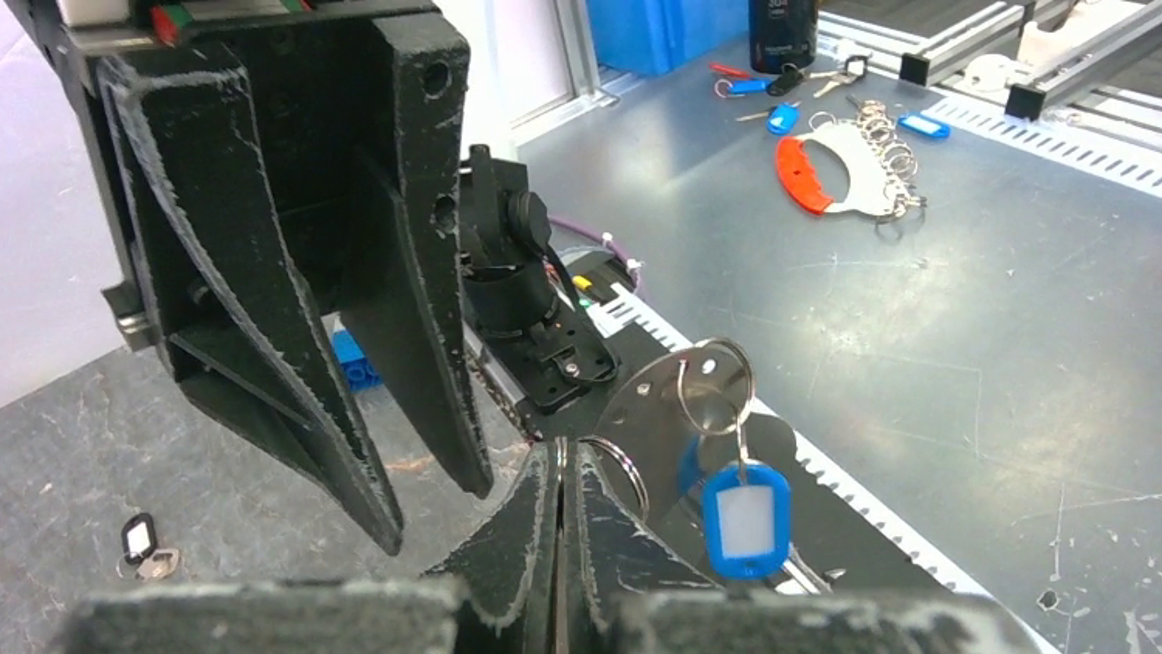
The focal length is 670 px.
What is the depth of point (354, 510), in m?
0.174
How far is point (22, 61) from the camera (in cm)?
52.2
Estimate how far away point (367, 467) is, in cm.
16.3
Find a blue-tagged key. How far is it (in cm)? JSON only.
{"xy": [914, 123], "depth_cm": 59.7}
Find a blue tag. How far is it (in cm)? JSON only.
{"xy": [746, 510], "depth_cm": 17.9}
